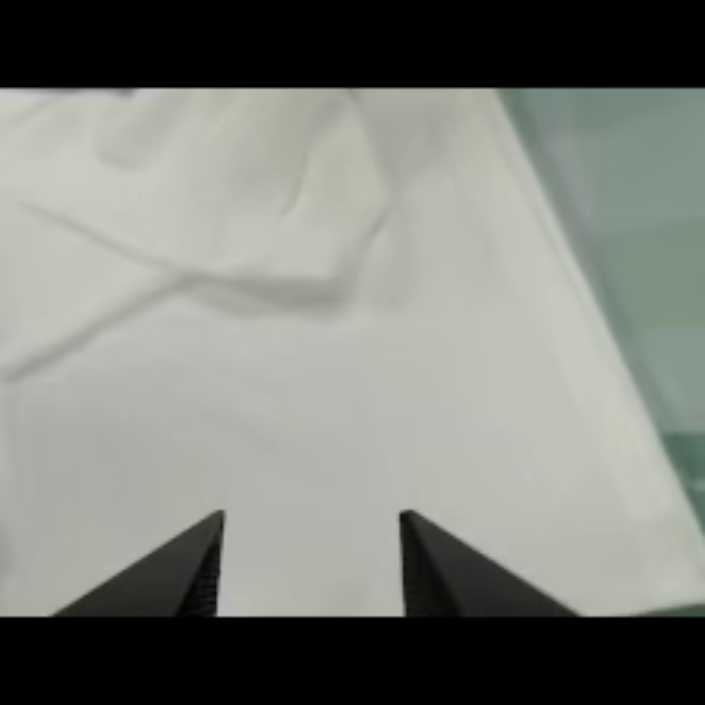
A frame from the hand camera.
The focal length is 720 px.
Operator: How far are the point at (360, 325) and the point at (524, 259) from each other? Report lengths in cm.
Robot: 8.4
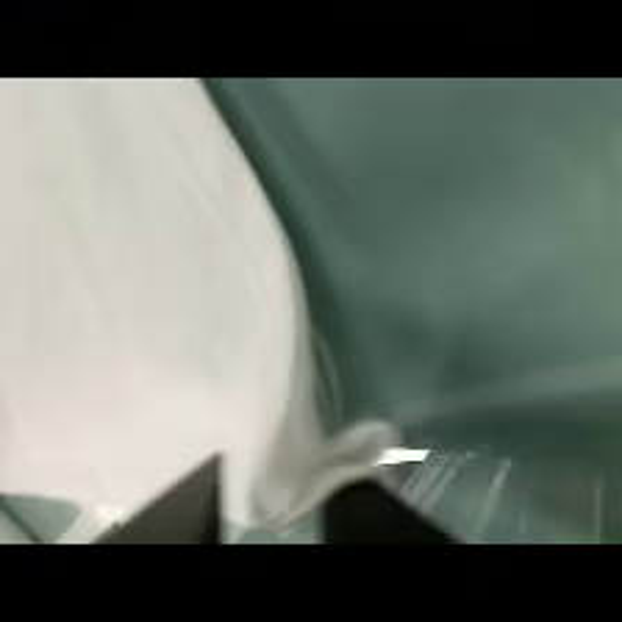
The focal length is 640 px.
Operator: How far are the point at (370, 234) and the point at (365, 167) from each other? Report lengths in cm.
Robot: 1.4
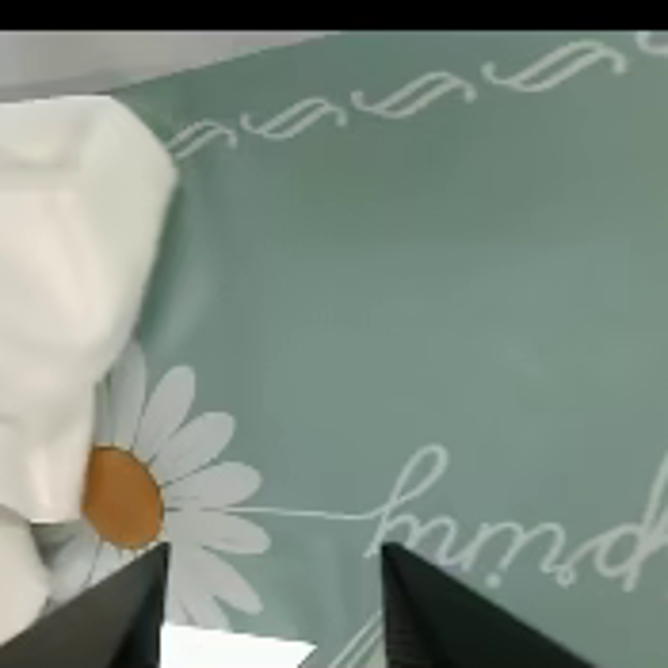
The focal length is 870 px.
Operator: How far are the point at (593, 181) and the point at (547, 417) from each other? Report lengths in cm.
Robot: 6.3
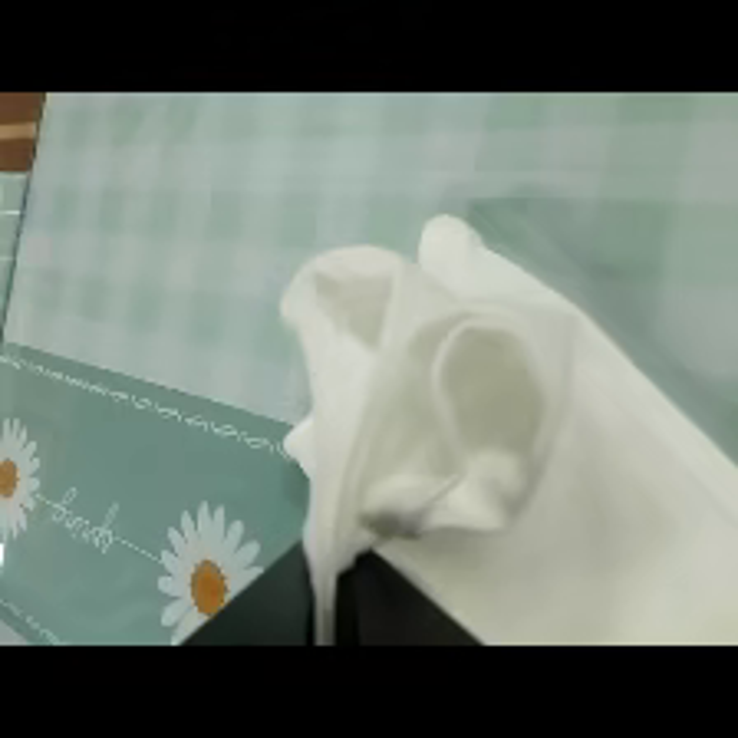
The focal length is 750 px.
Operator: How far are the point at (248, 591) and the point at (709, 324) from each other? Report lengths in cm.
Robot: 28.9
